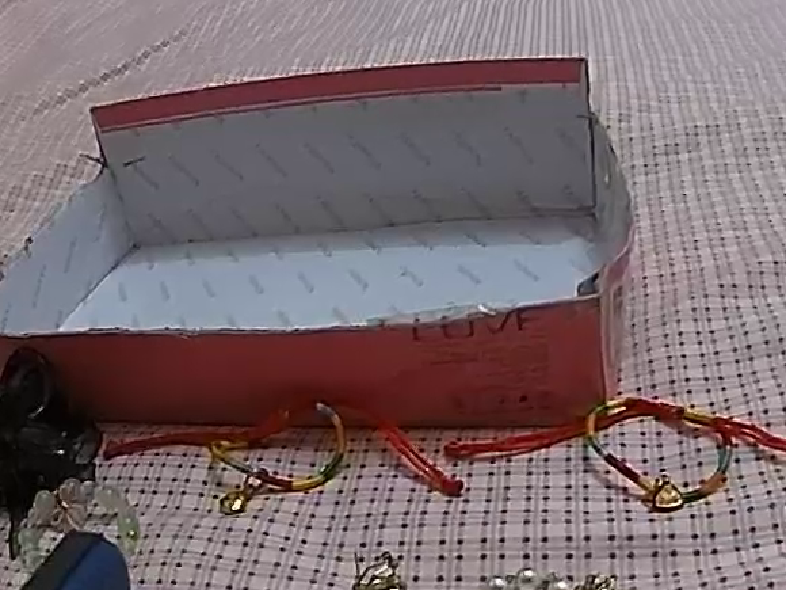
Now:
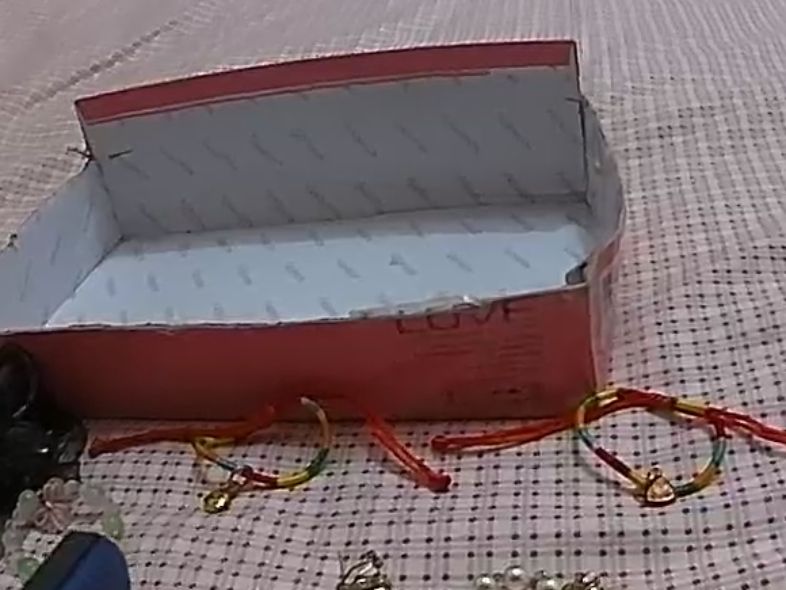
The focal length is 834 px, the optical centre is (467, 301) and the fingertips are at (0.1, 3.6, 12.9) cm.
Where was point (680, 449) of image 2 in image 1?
[687, 457]
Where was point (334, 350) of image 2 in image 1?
[347, 357]
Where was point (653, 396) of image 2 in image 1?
[661, 406]
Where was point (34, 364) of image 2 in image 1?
[49, 366]
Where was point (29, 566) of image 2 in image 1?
[37, 565]
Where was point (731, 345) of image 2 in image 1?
[736, 357]
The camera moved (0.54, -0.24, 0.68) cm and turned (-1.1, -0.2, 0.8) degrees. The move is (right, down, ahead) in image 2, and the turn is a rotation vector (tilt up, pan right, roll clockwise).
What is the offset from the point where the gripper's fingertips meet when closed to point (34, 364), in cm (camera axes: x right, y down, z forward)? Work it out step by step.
In image 1: (49, 366)
Lens distortion: too large to triangulate
Depth: about 29.7 cm
Right of the camera: about -17.1 cm
Down from the camera: about 2.5 cm
From the fingertips = (right, down, depth) - fingertips = (-17.1, 2.5, 29.7) - (0.1, 3.6, 12.9) = (-17.2, -1.1, 16.8) cm
Between the fingers? no
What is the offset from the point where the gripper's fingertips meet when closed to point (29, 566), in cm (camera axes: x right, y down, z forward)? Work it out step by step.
In image 1: (37, 565)
Lens distortion: too large to triangulate
Depth: about 23.9 cm
Right of the camera: about -14.5 cm
Down from the camera: about 8.8 cm
From the fingertips = (right, down, depth) - fingertips = (-14.5, 8.8, 23.9) - (0.1, 3.6, 12.9) = (-14.6, 5.2, 11.0) cm
Between the fingers? no
